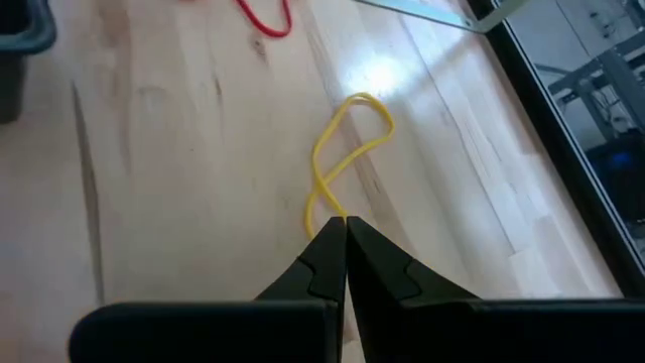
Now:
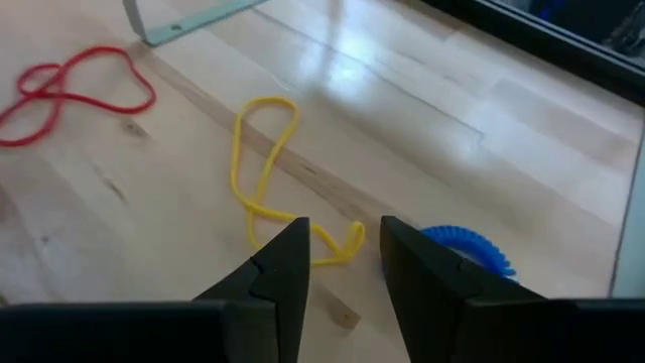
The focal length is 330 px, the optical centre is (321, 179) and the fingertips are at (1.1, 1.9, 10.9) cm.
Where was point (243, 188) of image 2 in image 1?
[320, 165]
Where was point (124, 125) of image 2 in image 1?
[253, 38]
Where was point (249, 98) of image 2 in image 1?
[361, 90]
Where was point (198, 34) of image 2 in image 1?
[347, 4]
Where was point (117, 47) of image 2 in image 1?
out of view
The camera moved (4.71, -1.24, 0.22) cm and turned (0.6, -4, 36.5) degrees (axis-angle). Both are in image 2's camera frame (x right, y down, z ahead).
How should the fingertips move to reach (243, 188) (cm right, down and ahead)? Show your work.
In image 1: (320, 165)
Lens distortion: small
With the camera's turn undone = (320, 165) rotated by (-0.6, 4, -36.5) degrees = (334, 164)
Parallax in x = 334 − 243 = 91 px
Pixels from centre = 334 − 321 = 13 px
Depth = (focal length × move right − pixels from centre × move ahead) / parallax = (330 × 4.71 − 13 × 0.22) / 91 = (1554.3 − 2.86) / 91 = 1551.44 / 91 = 17.0 cm
Right of the camera = (x − centre x) × depth / focal length = (243 − 321) × 17.0 / 330 = -4.0 cm
Down from the camera = (y − centre y) × depth / focal length = (188 − 179) × 17.0 / 330 = 0.5 cm
Offset = (right, down, depth) − fingertips = (-4.0, 0.5, 17.0) − (1.1, 1.9, 10.9) = (-5.1, -1.4, 6.1) cm
Would closing now pinch that exact spot? no
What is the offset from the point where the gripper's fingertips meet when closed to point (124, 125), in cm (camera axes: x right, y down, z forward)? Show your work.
In image 1: (253, 38)
Lens distortion: small
With the camera's turn undone = (253, 38) rotated by (-0.6, 4, -36.5) degrees = (208, 104)
Parallax in x = 208 − 124 = 84 px
Pixels from centre = 208 − 321 = -113 px
Depth = (focal length × move right − pixels from centre × move ahead) / parallax = (330 × 4.71 − (-113) × 0.22) / 84 = (1554.3 − (-24.86)) / 84 = 1579.16 / 84 = 18.8 cm
Right of the camera = (x − centre x) × depth / focal length = (124 − 321) × 18.8 / 330 = -11.2 cm
Down from the camera = (y − centre y) × depth / focal length = (125 − 179) × 18.8 / 330 = -3.1 cm
Offset = (right, down, depth) − fingertips = (-11.2, -3.1, 18.8) − (1.1, 1.9, 10.9) = (-12.3, -5.0, 7.9) cm
Would closing now pinch that exact spot? no
